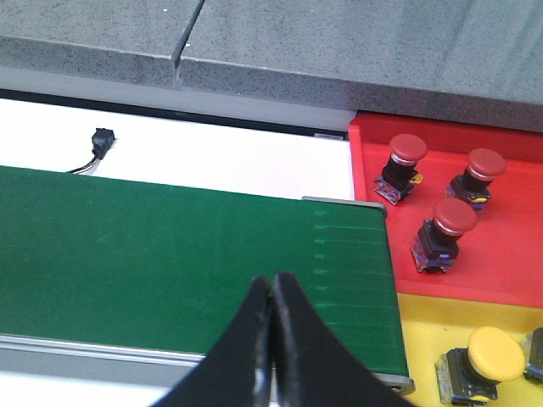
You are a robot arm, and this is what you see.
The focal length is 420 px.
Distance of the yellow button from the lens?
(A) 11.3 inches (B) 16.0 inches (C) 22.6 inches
(A)

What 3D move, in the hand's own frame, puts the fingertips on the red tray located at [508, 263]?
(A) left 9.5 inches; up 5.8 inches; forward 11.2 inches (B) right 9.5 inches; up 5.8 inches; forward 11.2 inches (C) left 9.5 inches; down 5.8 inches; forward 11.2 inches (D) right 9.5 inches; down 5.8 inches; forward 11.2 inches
(D)

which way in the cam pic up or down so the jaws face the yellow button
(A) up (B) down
(B)

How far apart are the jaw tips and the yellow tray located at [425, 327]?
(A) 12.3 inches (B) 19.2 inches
(A)

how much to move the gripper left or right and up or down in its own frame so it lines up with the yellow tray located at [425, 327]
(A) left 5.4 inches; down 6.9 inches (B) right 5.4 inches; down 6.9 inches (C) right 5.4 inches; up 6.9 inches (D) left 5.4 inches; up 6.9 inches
(B)

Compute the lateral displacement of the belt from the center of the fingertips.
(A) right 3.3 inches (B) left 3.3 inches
(B)

